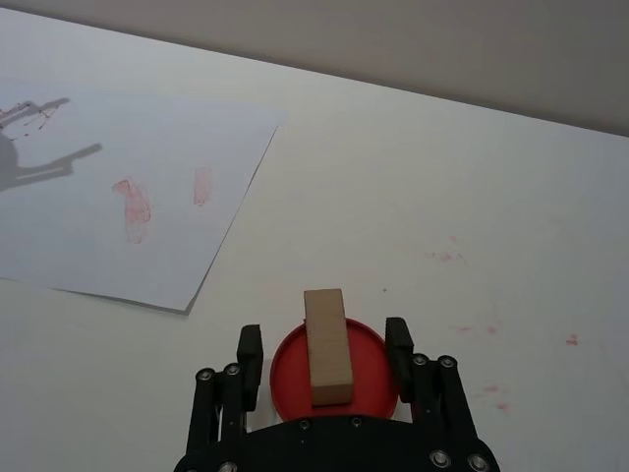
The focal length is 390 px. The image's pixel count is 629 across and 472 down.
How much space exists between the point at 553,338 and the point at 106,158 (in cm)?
33.9

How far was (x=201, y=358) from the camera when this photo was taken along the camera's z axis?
0.21 meters

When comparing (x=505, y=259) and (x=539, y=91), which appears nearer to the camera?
(x=505, y=259)

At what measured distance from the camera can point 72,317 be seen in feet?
0.74

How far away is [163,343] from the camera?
0.22 meters

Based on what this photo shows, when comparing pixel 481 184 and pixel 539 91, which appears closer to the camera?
pixel 481 184

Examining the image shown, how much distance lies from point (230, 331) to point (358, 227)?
0.11 metres

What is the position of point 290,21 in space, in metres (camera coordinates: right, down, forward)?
(-0.024, -0.197, 0.351)

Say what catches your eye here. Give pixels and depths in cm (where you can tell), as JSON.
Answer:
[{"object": "stamp", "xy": [326, 325]}, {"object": "paper", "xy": [148, 138], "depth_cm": 31.7}]

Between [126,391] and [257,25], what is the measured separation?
329 mm

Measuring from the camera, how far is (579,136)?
0.33 meters

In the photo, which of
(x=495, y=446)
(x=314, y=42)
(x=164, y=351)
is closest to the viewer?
(x=495, y=446)

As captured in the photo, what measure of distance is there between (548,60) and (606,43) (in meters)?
0.04

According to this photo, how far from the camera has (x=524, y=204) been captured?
286 millimetres

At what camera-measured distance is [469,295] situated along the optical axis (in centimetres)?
24.2

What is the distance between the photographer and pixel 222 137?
1.049 feet

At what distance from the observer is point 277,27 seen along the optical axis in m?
0.36

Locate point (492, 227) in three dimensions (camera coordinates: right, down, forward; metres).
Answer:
(0.125, -0.006, 0.273)
